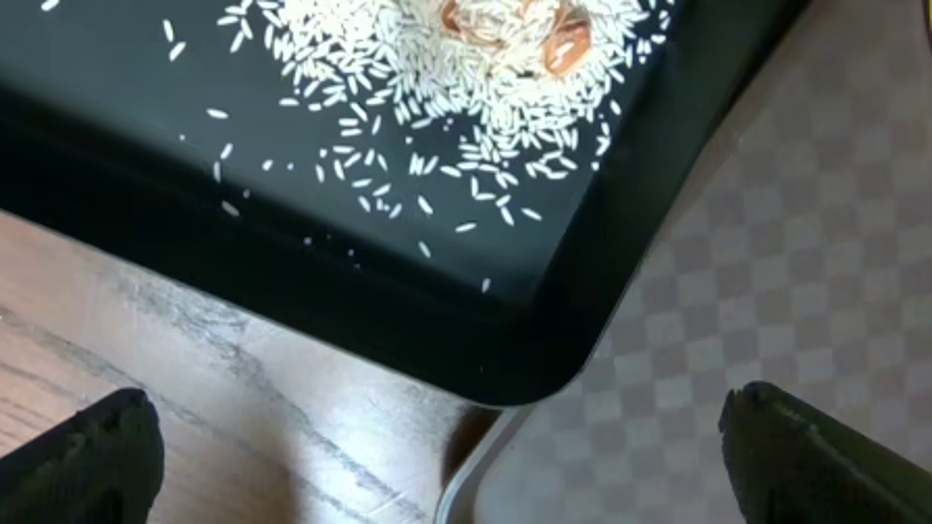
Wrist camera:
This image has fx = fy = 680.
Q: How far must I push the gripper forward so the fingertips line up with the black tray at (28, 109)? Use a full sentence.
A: For the fingertips to be even with the black tray at (28, 109), the arm must advance 12.6 centimetres.
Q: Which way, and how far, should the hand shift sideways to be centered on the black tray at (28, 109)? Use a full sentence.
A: I need to move sideways to line up with the black tray at (28, 109), and the move is 12.7 centimetres to the left.
